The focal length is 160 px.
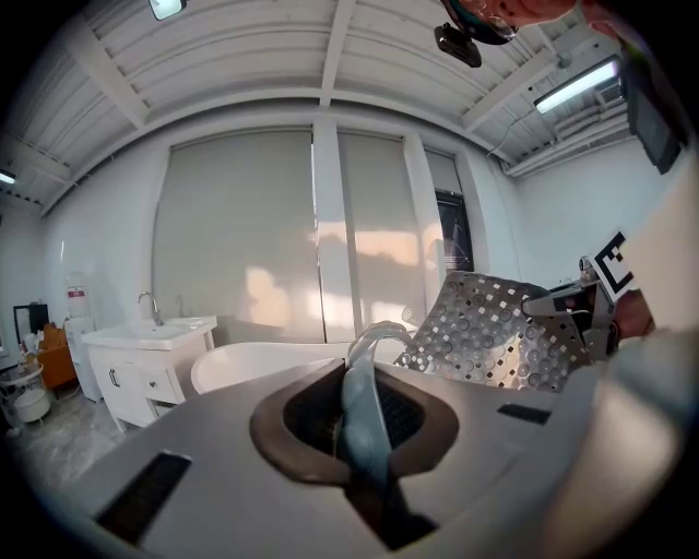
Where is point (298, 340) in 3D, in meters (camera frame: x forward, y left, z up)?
(1.233, 0.400, -0.472)

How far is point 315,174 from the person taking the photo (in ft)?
3.82

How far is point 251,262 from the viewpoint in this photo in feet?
3.78

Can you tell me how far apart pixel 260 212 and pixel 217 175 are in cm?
57.6

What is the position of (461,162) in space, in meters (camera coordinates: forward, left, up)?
(1.646, -1.470, 1.559)

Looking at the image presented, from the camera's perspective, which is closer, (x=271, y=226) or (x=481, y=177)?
(x=271, y=226)

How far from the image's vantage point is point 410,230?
1494 mm

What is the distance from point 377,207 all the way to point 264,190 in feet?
3.21

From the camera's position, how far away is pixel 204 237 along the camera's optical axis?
1046mm

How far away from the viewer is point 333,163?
1.20 m

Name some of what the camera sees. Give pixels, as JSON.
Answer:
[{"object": "sheet", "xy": [492, 333]}]

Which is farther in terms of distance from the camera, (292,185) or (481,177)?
(481,177)

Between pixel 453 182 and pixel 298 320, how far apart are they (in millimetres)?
2370

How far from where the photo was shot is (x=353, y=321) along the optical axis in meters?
1.21

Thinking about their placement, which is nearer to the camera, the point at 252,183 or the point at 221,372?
the point at 221,372

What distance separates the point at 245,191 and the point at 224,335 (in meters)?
1.17

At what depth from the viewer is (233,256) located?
1.11 meters

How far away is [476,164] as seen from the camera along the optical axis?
5.257ft
